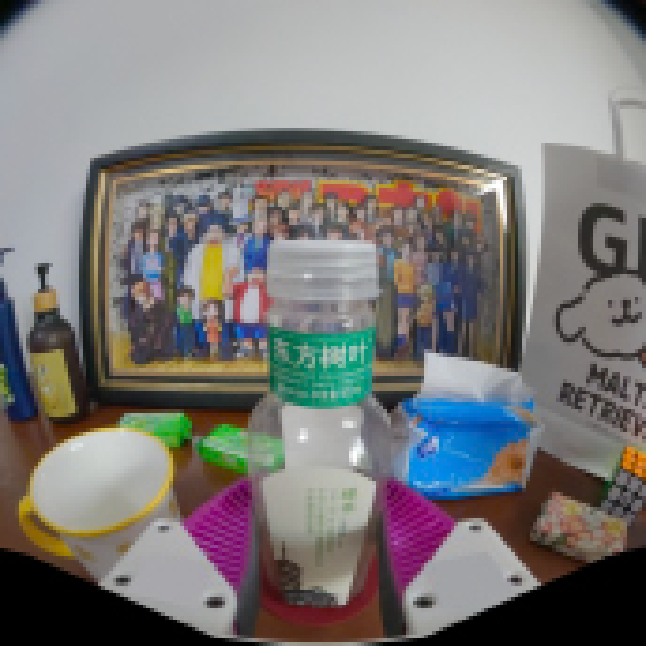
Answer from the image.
Tell me how far into the scene pixel (294,189) sits, measured from the camera.
[a] 18.1 centimeters
[b] 4.2 centimeters
[c] 37.5 centimeters
[d] 8.7 centimeters
c
depth of pixel (283,200)
[a] 130.4 centimeters
[b] 243.3 centimeters
[c] 37.5 centimeters
[d] 69.9 centimeters
c
Estimate the camera's range to pixel (347,321).
[a] 2.2 centimeters
[b] 10.0 centimeters
[c] 1.1 centimeters
[d] 4.7 centimeters
b
